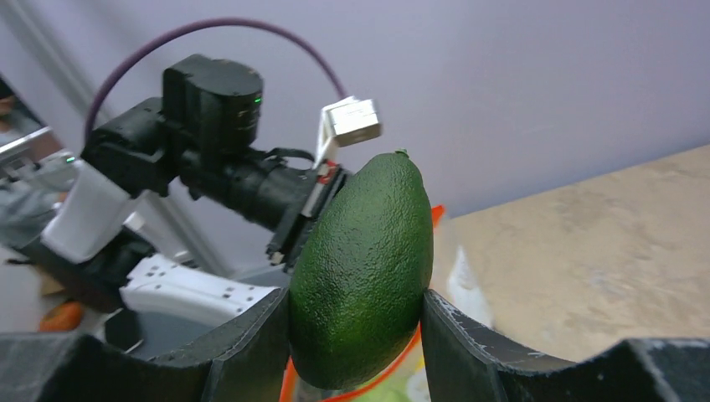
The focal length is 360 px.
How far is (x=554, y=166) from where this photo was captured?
689 mm

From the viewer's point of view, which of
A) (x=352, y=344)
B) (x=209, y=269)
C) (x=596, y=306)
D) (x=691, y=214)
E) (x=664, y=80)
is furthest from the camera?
(x=209, y=269)

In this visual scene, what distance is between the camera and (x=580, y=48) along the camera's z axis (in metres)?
0.577

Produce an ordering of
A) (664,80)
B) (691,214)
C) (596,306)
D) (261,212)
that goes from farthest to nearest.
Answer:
(664,80), (691,214), (596,306), (261,212)

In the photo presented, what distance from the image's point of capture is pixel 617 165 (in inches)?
27.16

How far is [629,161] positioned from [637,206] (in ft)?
0.460

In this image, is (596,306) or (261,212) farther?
(596,306)

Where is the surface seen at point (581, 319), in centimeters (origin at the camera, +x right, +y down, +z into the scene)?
(29.0, 15.0, 47.4)

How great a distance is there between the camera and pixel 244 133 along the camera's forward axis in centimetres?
28.6

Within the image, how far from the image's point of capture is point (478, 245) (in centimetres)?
64.2

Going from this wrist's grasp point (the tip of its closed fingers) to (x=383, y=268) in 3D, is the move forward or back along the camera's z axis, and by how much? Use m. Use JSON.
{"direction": "back", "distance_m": 0.021}

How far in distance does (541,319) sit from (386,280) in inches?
17.96

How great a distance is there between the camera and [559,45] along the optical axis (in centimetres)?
57.4

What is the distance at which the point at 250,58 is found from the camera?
576mm

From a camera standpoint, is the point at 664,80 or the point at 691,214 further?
the point at 664,80

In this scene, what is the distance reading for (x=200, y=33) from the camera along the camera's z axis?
558 millimetres

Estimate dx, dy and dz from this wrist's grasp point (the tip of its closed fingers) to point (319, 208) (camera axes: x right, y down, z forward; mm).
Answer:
(-32, -33, 149)

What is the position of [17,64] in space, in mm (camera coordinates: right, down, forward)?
(-529, -216, 553)

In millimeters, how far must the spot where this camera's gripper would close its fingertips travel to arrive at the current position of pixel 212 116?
190

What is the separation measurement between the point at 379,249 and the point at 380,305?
19 millimetres

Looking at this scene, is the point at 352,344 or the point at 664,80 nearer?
the point at 352,344

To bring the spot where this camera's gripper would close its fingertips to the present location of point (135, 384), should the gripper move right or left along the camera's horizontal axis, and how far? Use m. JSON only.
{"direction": "left", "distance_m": 0.026}

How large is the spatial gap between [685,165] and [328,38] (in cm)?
65.0

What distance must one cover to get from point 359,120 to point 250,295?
0.926 ft

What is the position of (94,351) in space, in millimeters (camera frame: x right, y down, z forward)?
(-29, 16, 39)

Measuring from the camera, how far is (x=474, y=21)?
553 mm

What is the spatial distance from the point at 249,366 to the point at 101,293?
467 mm
